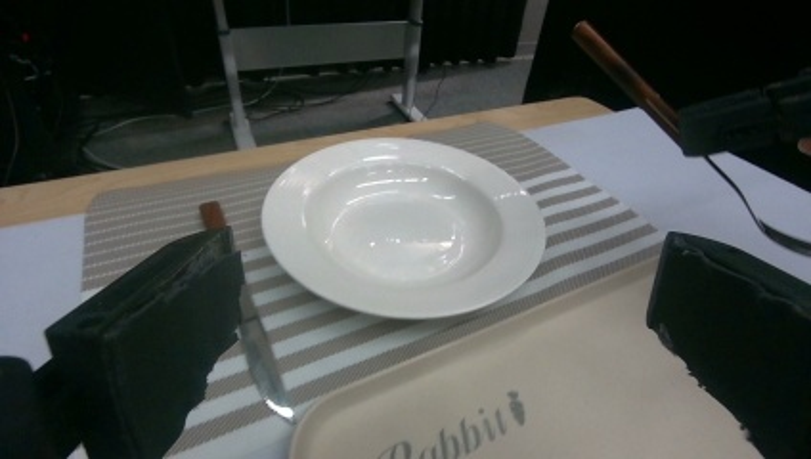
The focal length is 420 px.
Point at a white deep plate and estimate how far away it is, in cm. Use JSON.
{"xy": [402, 224], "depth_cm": 34.9}
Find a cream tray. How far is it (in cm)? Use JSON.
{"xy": [576, 383], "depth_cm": 25.4}
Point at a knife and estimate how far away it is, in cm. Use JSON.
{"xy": [259, 352], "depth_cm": 25.2}
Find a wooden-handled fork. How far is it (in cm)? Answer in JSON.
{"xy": [624, 79], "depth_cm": 24.1}
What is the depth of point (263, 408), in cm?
22.9
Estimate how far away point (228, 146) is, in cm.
163.6
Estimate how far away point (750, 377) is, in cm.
6.6
